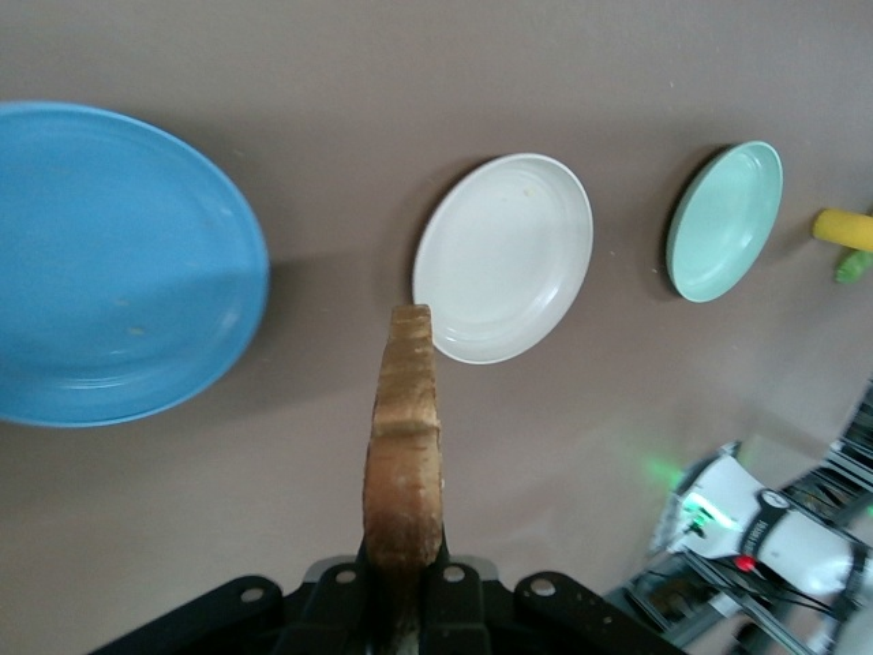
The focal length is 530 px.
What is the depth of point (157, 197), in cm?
32.8
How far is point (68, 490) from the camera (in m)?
0.384
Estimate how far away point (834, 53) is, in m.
0.649
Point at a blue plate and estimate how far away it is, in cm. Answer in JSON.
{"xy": [134, 253], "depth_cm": 33.6}
